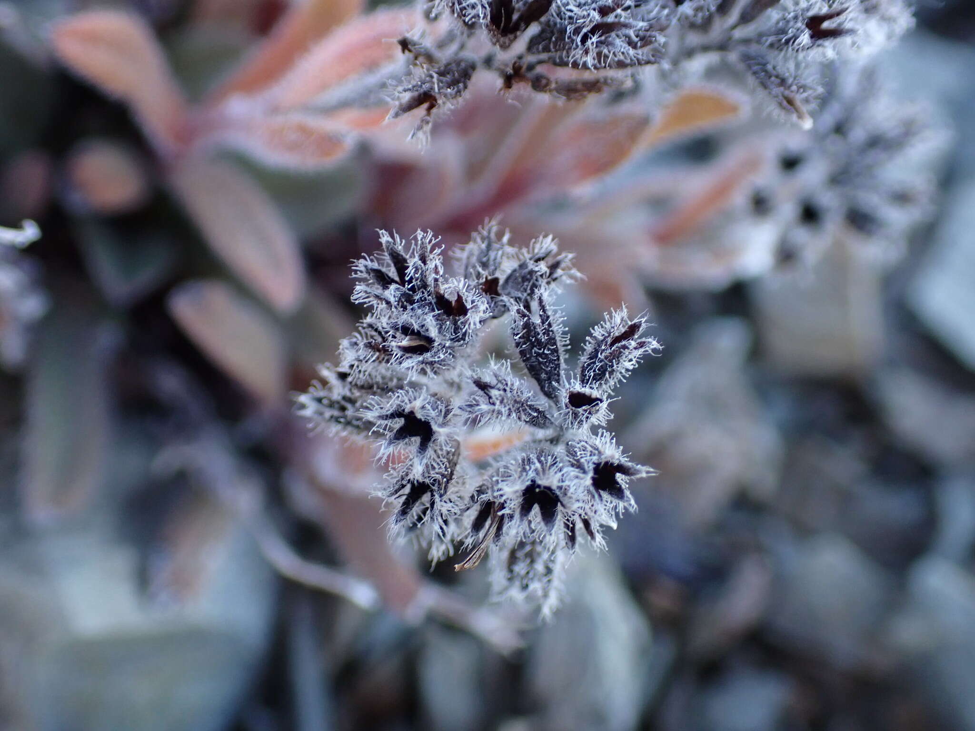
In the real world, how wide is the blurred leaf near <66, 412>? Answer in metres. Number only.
0.005
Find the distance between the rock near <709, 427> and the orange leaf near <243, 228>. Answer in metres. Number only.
0.045
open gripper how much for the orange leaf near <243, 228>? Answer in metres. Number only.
0.005
